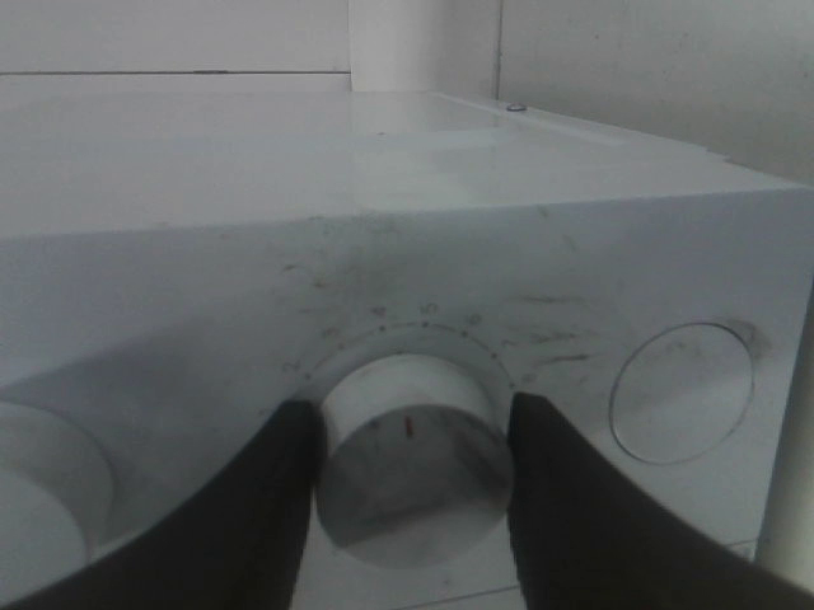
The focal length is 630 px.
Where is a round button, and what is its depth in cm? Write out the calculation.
Location: (682, 393)
Edge pixels: (612, 428), (750, 359)
Size in the image = √((750 - 612)² + (428 - 359)²) = 154 px
Physical size ≈ 3.4 cm
Distance from the camera = focal length × physical size / size in the image = 630 × 3.4 / 154 = 13.9 cm
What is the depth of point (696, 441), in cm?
14.6
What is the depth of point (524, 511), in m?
0.105
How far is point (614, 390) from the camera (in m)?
0.137
